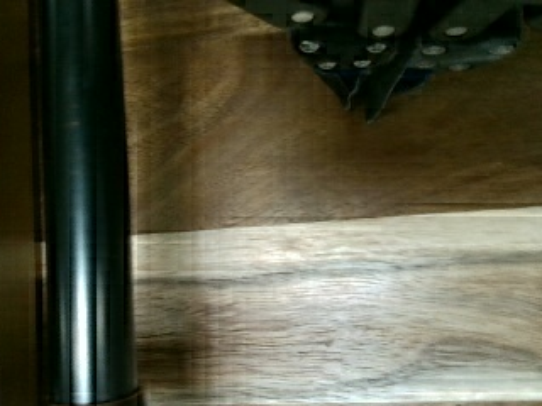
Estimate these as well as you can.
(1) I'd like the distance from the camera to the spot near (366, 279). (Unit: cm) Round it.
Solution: I'd say 19 centimetres.
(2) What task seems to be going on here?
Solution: The gripper is over a wooden surface, but it isn't clear what task it is doing.
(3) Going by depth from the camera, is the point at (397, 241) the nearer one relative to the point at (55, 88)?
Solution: nope
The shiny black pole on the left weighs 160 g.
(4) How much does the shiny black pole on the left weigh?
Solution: 160 g
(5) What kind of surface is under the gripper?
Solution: A wooden surface
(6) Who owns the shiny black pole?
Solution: Can't tell from the photo
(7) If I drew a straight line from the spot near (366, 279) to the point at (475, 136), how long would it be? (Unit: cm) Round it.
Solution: ~6 centimetres
